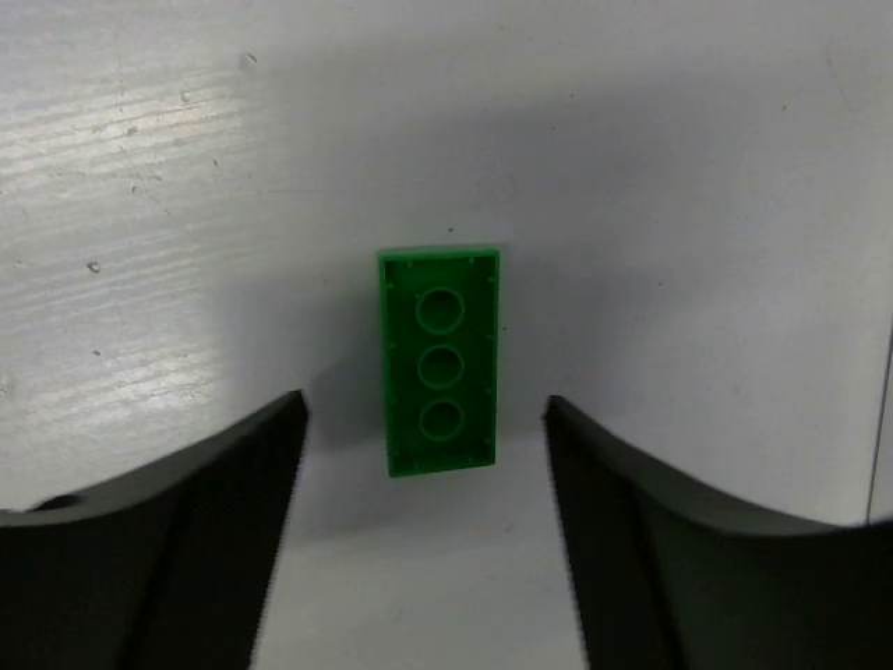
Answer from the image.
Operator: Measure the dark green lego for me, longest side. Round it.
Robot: 0.06 m
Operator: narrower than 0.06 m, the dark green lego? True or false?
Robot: true
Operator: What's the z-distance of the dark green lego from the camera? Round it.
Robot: 0.14 m
